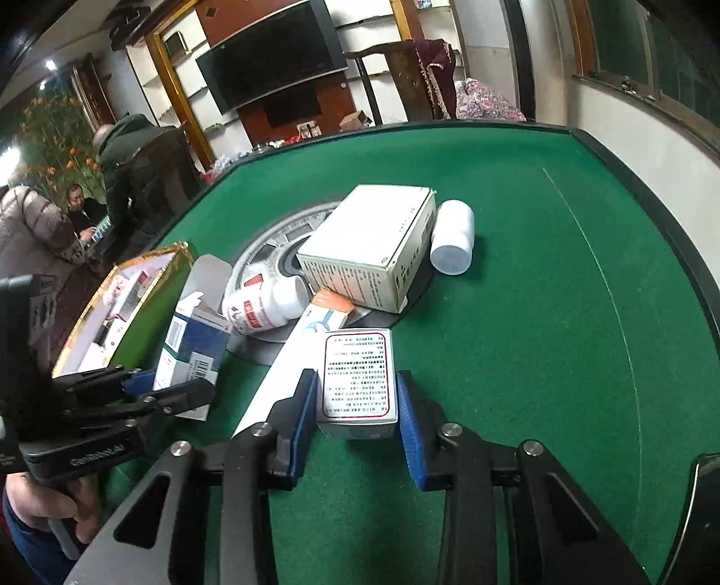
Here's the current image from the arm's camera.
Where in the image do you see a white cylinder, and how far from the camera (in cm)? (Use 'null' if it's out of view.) (452, 239), 17.8 cm
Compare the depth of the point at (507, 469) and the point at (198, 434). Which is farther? the point at (198, 434)
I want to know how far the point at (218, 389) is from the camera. 18.0 cm
